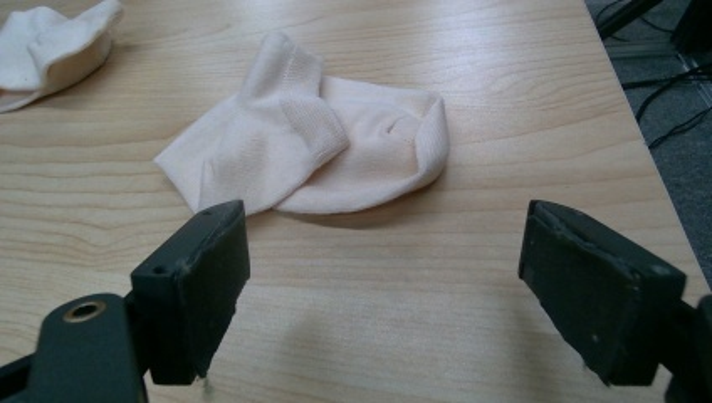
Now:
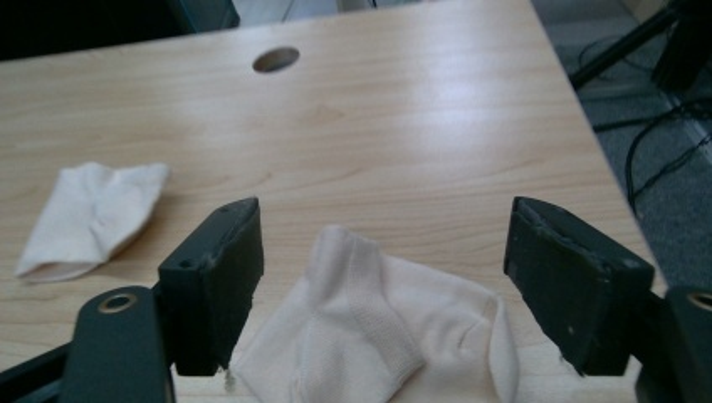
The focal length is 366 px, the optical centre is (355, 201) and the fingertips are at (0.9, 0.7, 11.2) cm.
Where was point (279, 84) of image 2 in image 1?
out of view
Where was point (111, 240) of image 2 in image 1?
[49, 58]
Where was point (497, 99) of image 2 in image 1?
out of view
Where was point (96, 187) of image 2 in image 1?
[44, 25]
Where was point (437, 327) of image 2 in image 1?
[368, 118]
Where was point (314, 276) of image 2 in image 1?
[248, 75]
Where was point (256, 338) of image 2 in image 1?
[181, 135]
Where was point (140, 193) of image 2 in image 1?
[86, 25]
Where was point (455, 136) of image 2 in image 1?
out of view
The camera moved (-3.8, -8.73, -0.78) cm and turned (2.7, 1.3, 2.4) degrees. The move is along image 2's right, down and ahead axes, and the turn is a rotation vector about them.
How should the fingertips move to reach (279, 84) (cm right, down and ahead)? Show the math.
Same point in image 1: out of view, so can't triangulate
Depth by eye: about 33.7 cm
Right of the camera = (x - centre x) * depth / focal length = (279 - 355) * 33.7 / 366 = -7.0 cm
Down from the camera = (y - centre y) * depth / focal length = (84 - 201) * 33.7 / 366 = -10.8 cm
Offset = (right, down, depth) - fingertips = (-7.0, -10.8, 33.7) - (0.9, 0.7, 11.2) = (-7.9, -11.5, 22.5) cm
Between the fingers? no
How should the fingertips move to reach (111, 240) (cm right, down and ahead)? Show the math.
Same point in image 1: (49, 58)
Lens distortion: small
With the camera's turn undone = (49, 58) rotated by (-2.7, -1.3, -2.4) degrees = (34, 88)
Parallax in y = 88 - 240 = -152 px
Pixels from centre = 88 - 201 = -113 px
Depth = (focal length * move down - pixels from centre * move ahead) / parallax = (366 * (-8.73) - (-113) * (-0.78)) / (-152) = (-3195.18 - 88.14) / (-152) = -3283.32 / (-152) = 21.6 cm
Right of the camera = (x - centre x) * depth / focal length = (111 - 355) * 21.6 / 366 = -14.4 cm
Down from the camera = (y - centre y) * depth / focal length = (240 - 201) * 21.6 / 366 = 2.3 cm
Offset = (right, down, depth) - fingertips = (-14.4, 2.3, 21.6) - (0.9, 0.7, 11.2) = (-15.3, 1.6, 10.4) cm
Between the fingers? no
